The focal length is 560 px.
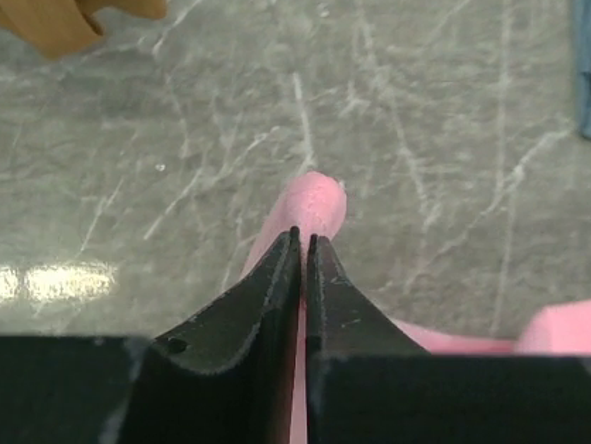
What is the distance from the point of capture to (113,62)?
1.681 feet

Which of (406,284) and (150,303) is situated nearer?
(150,303)

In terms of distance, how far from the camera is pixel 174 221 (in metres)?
0.505

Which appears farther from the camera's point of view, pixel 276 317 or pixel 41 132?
pixel 41 132

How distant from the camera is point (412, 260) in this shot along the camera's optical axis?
57.3cm

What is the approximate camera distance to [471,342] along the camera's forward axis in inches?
22.63

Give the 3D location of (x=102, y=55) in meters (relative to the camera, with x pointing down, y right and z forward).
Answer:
(-0.154, -0.178, 0.511)

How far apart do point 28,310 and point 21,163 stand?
12.2 centimetres

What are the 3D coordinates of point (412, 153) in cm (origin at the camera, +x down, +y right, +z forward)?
(-7.5, 12.8, 59.7)

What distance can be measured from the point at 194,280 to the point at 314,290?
0.408 metres

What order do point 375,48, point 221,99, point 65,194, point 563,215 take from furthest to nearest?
point 563,215, point 375,48, point 221,99, point 65,194

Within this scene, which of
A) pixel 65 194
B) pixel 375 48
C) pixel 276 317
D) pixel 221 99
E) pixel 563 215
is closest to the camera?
pixel 276 317

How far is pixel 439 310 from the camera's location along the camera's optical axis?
573 millimetres

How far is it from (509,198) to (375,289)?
0.677ft

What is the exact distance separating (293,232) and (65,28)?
28.4cm

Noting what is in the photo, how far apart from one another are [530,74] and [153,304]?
529mm

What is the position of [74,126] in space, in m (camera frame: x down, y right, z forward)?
(-0.084, -0.194, 0.491)

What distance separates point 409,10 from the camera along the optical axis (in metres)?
0.633

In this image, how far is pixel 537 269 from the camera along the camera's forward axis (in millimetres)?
622

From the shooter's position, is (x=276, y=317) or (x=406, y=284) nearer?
(x=276, y=317)

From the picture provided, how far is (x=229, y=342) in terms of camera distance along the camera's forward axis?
0.261ft

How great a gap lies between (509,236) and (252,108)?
32.2 centimetres

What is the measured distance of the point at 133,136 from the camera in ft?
1.661
